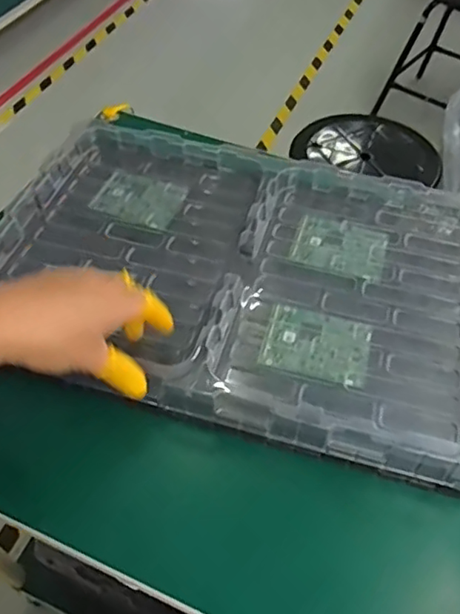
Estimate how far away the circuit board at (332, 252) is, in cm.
58.3
